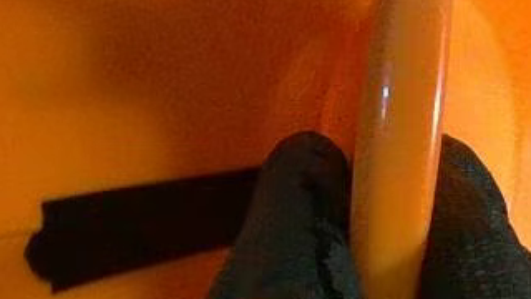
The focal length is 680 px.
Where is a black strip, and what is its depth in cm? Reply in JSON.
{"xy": [125, 226], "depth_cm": 12.9}
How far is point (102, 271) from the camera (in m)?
0.12
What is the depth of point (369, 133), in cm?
6.7
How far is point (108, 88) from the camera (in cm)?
12.7
